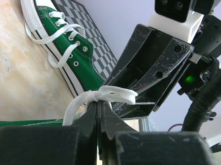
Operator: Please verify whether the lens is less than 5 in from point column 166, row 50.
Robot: no
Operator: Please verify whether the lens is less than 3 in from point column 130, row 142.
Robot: yes
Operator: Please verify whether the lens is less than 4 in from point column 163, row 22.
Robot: no
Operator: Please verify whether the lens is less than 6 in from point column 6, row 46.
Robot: no
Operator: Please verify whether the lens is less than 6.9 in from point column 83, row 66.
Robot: no
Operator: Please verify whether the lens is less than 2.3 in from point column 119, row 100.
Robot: no
